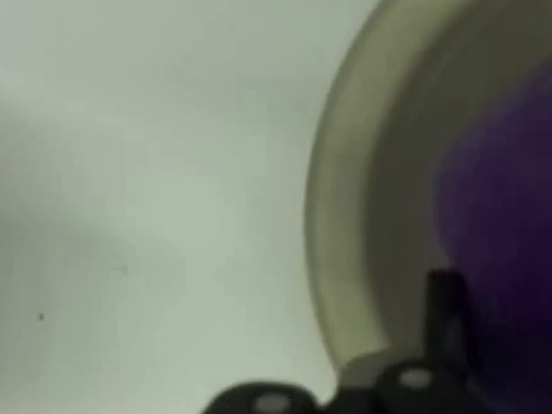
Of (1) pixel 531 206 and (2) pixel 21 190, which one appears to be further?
(2) pixel 21 190

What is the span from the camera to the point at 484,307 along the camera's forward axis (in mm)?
154

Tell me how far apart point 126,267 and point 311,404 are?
13.5cm

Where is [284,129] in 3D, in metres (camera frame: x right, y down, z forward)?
(0.002, -0.019, 0.230)

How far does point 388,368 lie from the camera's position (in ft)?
0.407

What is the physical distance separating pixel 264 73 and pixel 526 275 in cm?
10.1

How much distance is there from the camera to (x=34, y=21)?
24.1cm

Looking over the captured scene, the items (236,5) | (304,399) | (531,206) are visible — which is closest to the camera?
(304,399)

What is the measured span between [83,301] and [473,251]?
0.128m

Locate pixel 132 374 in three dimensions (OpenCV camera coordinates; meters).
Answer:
(-0.037, 0.044, 0.253)

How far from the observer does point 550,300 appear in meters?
0.146

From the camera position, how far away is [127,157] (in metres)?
0.242

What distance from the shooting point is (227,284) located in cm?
24.2

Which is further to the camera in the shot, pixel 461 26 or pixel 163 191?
pixel 163 191

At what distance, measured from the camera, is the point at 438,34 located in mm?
200

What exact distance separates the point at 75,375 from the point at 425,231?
0.105m

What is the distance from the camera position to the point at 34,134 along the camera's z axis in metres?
0.247

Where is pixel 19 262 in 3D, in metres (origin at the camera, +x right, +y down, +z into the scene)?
(-0.065, 0.014, 0.255)

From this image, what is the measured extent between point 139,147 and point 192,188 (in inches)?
0.65

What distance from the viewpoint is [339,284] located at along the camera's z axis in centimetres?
20.4

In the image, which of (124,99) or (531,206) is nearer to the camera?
(531,206)

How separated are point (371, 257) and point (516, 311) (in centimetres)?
5.8

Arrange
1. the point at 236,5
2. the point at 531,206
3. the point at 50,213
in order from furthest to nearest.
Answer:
the point at 50,213, the point at 236,5, the point at 531,206
